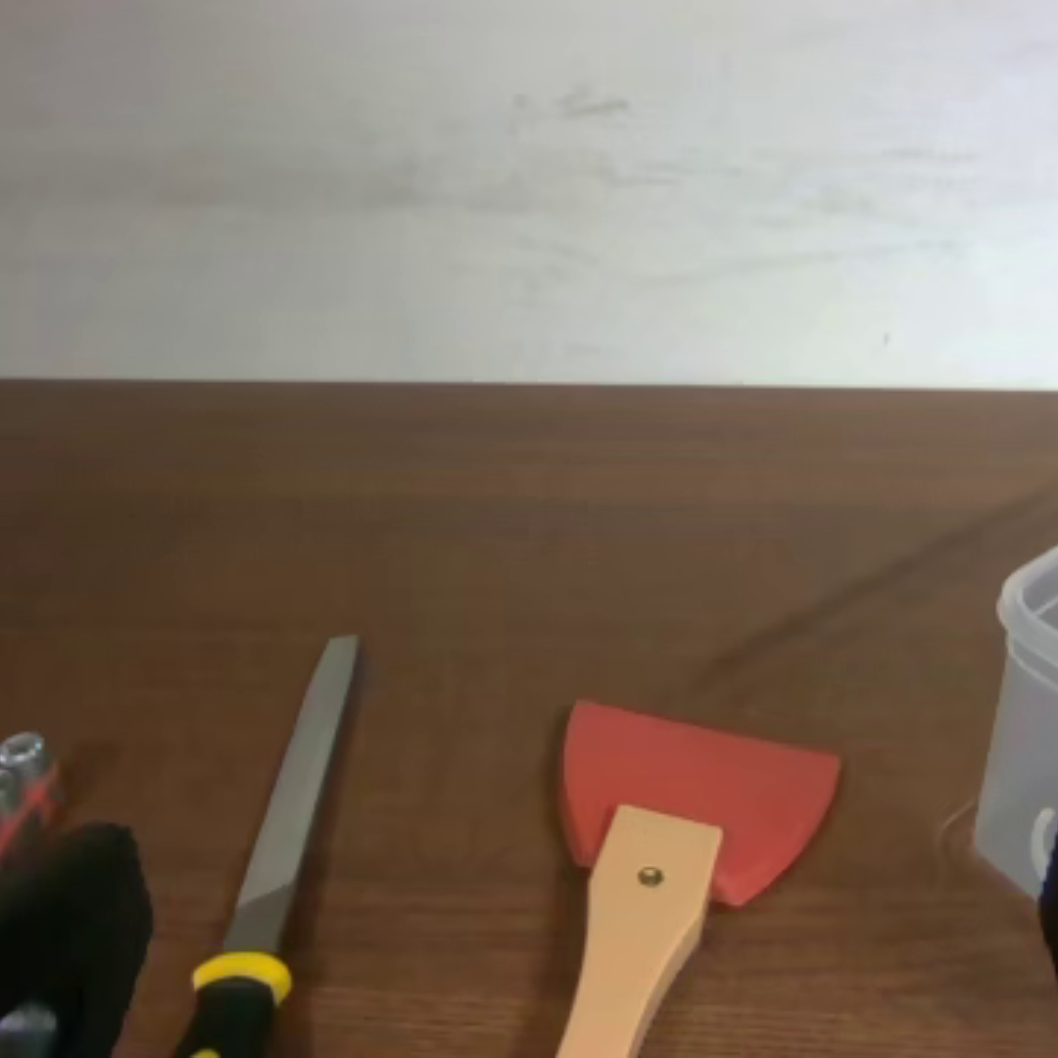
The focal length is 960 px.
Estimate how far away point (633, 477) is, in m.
0.520
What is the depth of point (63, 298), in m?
0.618
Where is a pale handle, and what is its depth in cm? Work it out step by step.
Location: (648, 891)
Edges: (589, 930), (693, 952)
Apparent size = √((693 - 589)² + (952 - 930)²) = 106 px
Physical size ≈ 3.0 cm
Depth = focal length × physical size / apparent size = 960 × 3.0 / 106 = 27.2 cm
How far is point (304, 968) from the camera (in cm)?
27.3
